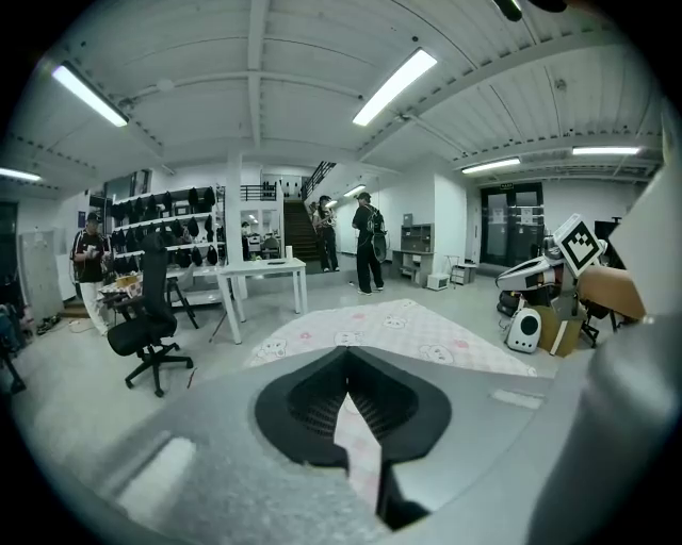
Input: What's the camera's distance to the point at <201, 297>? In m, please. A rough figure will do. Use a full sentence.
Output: Along the camera's viewing axis, the point at <201, 297> is 2.1 metres out.
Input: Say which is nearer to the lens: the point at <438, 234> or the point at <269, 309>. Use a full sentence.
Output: Comparing how far the point at <438, 234> and the point at <269, 309> are from the camera, the nearer is the point at <269, 309>.
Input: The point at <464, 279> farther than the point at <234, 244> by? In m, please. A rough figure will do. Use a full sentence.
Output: The depth offset of the point at <464, 279> relative to the point at <234, 244> is 0.7 metres.
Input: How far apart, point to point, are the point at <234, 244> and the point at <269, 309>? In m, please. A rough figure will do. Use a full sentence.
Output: Between the point at <234, 244> and the point at <269, 309>, the distance is 1.3 metres.
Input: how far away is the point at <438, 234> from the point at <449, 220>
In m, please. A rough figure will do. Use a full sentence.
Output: The vector from the point at <449, 220> to the point at <438, 234> has a length of 0.5 metres.
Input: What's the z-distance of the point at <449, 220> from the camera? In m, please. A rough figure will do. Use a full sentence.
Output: From the lens, the point at <449, 220> is about 3.1 metres away.
